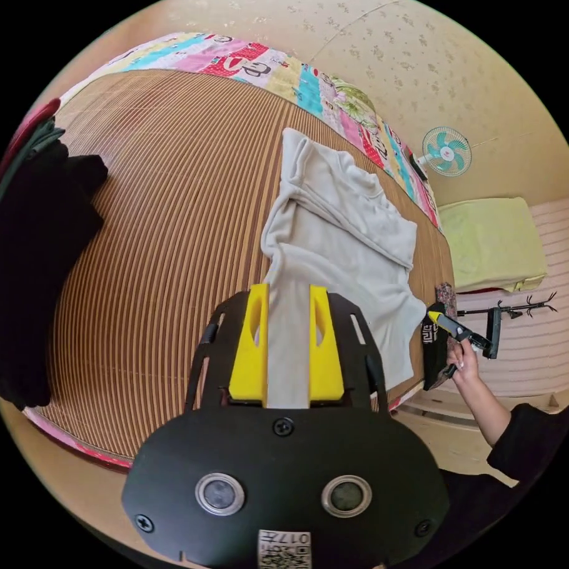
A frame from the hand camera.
Need depth of the spot at (402,157) from the camera. Report lengths in centimetres.
Answer: about 77.7 centimetres
Need depth of the spot at (424,166) from the camera. Report lengths in centimetres.
Answer: about 85.9 centimetres
Need depth of the spot at (397,168) from the camera. Report lengths in centimetres.
Answer: about 67.1 centimetres
